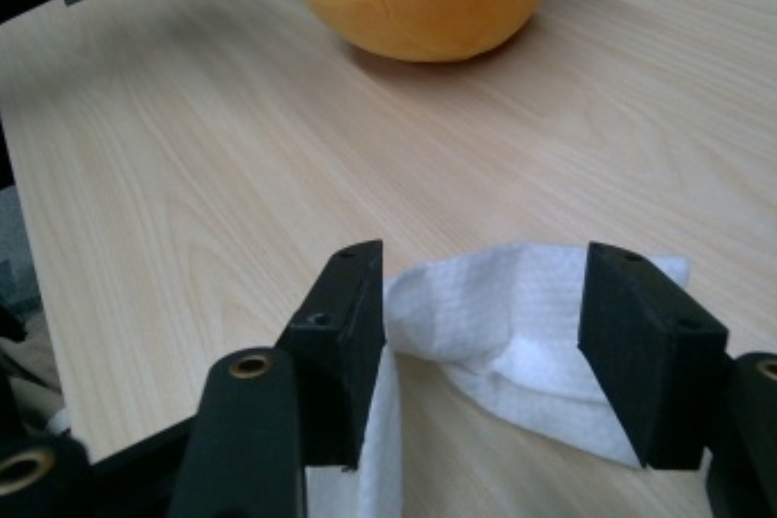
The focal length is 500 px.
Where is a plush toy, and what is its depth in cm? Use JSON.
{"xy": [420, 14], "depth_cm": 21.4}
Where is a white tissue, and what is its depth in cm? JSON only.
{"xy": [484, 305], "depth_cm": 14.6}
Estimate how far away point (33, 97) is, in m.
0.348
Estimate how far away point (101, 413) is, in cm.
18.3
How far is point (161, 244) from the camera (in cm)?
23.1
